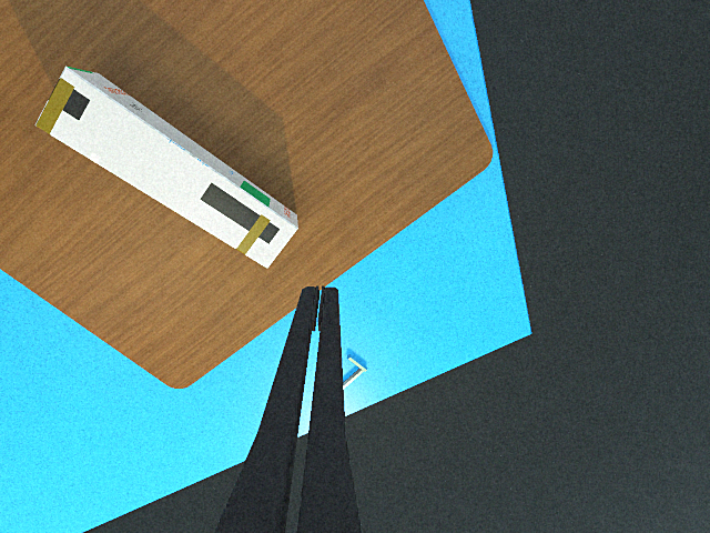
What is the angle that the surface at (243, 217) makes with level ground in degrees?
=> Approximately 0°
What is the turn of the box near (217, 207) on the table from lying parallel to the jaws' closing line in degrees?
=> Approximately 39°
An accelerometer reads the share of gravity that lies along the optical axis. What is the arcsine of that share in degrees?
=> Approximately 64°
